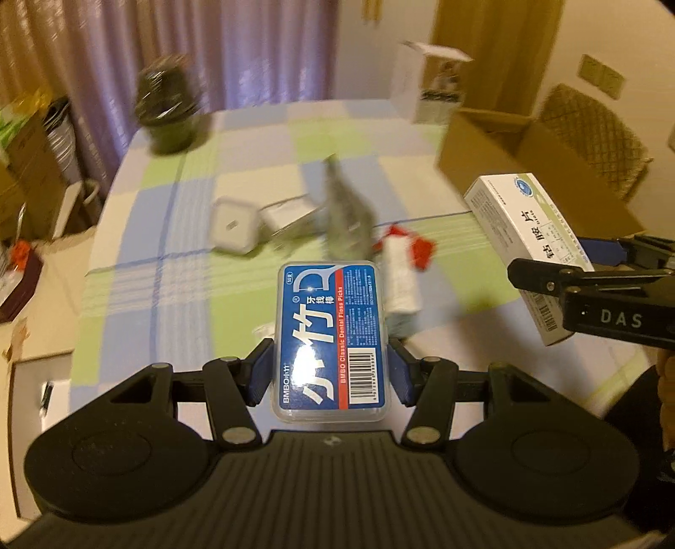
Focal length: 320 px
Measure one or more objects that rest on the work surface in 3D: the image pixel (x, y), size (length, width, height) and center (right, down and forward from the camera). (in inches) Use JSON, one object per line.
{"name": "small white box", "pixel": [235, 226], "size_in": [2.6, 1.8, 2.0], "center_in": [-5.1, -2.1, 15.1]}

